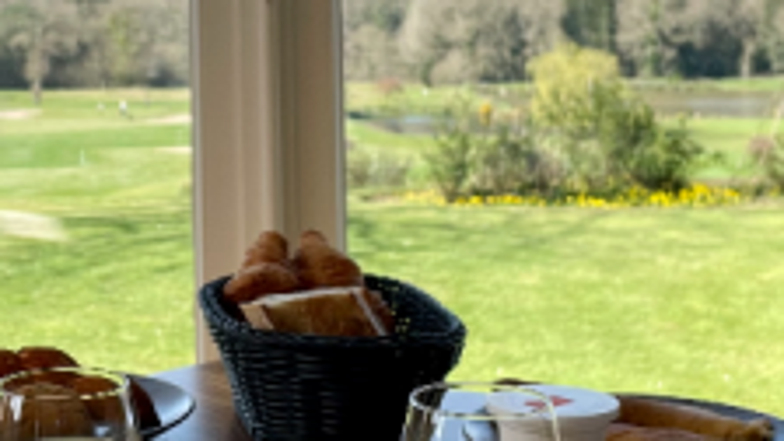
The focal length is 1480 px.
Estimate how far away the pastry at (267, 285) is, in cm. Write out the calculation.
Edges: (222, 294), (299, 276)
True size: about 6.7 cm
Apparent size = sqrt((299 - 222)^2 + (294 - 276)^2) = 79 px
Distance from the camera = focal length * true size / apparent size = 1480 * 6.7 / 79 = 125.5 cm
